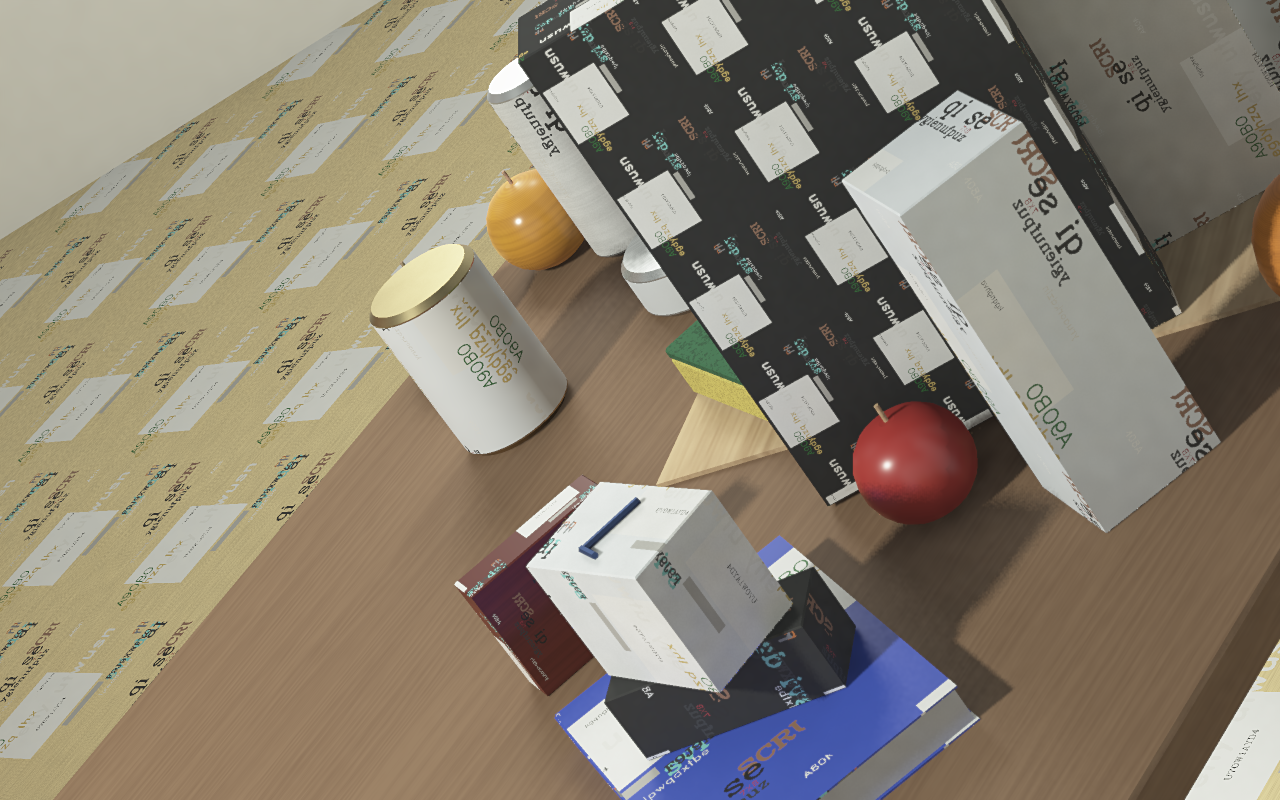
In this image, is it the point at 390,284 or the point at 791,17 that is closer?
the point at 791,17

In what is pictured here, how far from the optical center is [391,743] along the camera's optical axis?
1.711 meters

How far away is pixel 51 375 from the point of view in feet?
15.315

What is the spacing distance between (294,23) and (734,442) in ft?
11.643

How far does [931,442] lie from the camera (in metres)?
1.546

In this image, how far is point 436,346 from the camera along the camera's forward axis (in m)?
1.870

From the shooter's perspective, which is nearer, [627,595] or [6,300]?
[627,595]

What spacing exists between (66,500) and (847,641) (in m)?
2.896

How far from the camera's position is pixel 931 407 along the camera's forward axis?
156.3 cm

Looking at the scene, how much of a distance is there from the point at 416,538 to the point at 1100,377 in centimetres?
55.5

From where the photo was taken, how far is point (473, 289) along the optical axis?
1.871 m

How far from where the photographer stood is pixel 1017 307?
4.706 ft

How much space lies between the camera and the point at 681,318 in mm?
1918

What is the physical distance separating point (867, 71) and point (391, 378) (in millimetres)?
2473

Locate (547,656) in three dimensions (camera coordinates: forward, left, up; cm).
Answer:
(165.0, 4.7, -13.1)

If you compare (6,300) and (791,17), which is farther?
(6,300)

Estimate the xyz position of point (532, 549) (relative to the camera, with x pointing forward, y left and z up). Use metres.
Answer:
(1.633, 0.055, -0.076)

